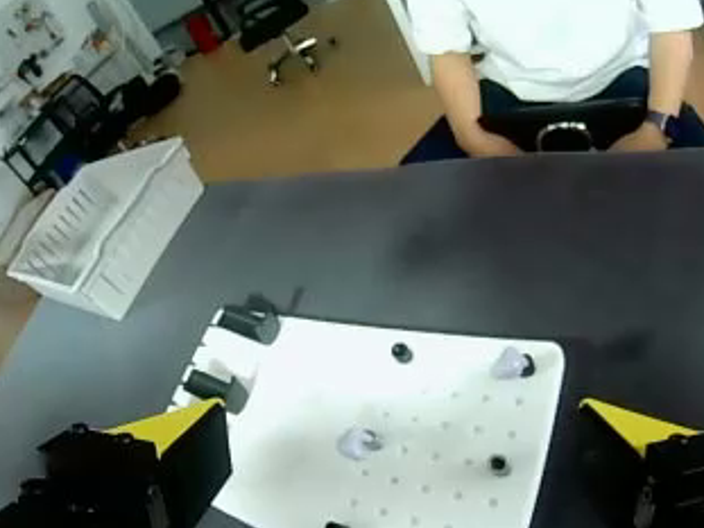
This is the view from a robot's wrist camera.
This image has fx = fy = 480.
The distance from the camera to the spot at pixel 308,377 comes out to 335 mm.
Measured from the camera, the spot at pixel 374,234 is 407 mm away.
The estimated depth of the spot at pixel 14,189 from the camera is 3116 mm.
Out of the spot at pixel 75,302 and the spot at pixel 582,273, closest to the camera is the spot at pixel 582,273.
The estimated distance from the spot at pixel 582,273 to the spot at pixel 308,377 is 201 mm.
